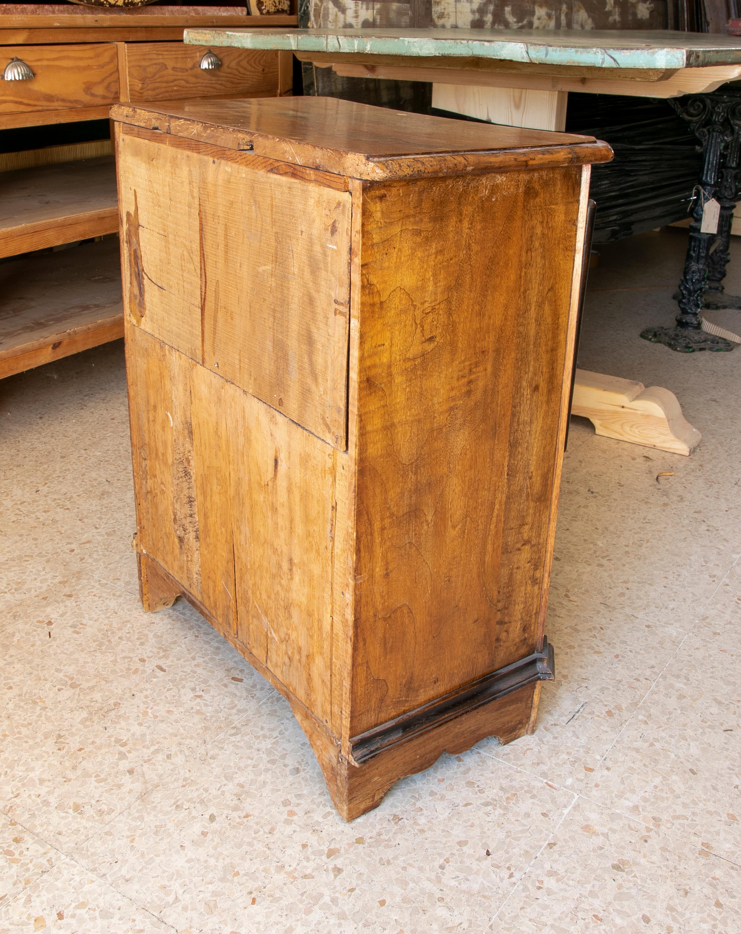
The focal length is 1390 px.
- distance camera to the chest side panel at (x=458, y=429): 1.59 m.
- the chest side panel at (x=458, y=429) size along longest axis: 0.60 m.
